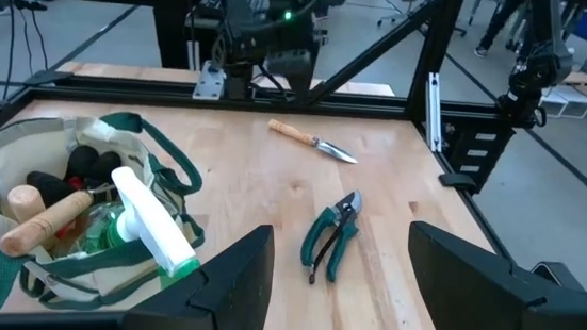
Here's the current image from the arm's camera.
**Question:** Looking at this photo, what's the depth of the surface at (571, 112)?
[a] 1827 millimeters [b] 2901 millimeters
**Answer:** b

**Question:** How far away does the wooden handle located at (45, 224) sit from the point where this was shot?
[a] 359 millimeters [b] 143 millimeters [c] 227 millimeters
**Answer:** c

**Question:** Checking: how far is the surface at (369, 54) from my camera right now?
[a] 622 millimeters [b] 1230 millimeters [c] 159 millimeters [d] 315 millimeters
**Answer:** a

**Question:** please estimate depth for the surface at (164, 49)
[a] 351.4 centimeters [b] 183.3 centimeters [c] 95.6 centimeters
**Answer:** c

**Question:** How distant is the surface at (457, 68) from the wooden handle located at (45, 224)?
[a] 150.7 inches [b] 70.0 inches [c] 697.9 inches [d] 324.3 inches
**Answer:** a

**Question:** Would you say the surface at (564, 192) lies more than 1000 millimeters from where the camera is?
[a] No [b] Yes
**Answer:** b

